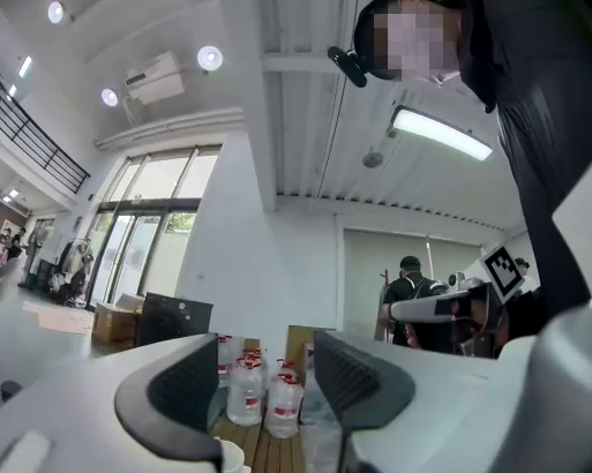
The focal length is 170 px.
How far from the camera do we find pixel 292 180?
2512 mm

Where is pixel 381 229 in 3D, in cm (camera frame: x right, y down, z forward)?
(143.2, -13.7, 281.6)

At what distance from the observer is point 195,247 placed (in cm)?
247.3

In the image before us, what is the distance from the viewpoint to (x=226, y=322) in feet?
6.75

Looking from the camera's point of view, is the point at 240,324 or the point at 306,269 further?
the point at 306,269

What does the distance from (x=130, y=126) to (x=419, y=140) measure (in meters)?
6.82

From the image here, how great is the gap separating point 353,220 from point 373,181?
703mm

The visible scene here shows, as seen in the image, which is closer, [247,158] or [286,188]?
[286,188]

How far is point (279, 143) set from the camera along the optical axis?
1.93 meters

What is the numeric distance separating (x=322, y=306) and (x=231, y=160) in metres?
3.21

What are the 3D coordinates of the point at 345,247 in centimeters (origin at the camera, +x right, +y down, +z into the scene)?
(78.1, 16.7, 270.9)

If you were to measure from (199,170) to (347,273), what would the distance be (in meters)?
3.89

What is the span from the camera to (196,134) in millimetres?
3638

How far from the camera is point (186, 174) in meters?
3.56

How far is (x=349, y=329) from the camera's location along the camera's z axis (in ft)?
7.20

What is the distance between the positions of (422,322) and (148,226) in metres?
4.35

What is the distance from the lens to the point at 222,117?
11.442 feet

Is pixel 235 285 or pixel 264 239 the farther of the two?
pixel 264 239

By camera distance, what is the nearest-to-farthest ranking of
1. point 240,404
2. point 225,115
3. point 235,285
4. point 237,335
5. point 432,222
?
1. point 240,404
2. point 237,335
3. point 235,285
4. point 432,222
5. point 225,115

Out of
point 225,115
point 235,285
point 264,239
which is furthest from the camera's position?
point 225,115

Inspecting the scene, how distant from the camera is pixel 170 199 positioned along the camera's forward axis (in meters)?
3.15

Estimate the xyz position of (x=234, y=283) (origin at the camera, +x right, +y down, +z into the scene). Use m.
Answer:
(-0.855, 0.657, 2.285)

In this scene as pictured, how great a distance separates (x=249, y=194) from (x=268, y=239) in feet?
3.07
